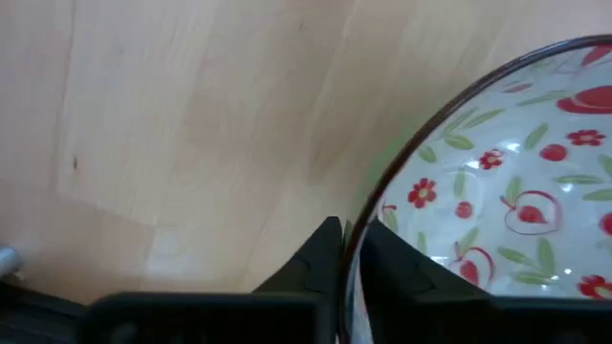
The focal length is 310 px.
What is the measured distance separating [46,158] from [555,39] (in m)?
0.201

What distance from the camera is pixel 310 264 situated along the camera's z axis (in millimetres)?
69

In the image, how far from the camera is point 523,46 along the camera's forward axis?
109mm

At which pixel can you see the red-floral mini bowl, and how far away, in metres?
(497, 182), 0.136 metres

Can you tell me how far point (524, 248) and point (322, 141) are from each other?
106 millimetres

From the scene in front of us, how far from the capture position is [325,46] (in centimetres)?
11.1

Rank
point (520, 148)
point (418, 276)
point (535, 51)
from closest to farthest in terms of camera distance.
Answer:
point (418, 276), point (535, 51), point (520, 148)

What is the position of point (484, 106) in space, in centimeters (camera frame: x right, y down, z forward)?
(7.0, -2.7, 12.2)

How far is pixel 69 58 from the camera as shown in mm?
113

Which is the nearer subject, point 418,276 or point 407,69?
point 418,276

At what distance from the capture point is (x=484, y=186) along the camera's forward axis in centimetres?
13.7

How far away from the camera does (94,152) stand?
126mm

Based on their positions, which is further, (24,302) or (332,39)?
(24,302)

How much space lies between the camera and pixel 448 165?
0.436 feet

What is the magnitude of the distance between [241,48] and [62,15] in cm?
6.4

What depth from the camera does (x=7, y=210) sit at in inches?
5.33

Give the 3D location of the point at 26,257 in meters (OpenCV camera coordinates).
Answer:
(-0.132, 0.038, 0.143)

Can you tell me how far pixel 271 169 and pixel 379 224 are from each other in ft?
0.174
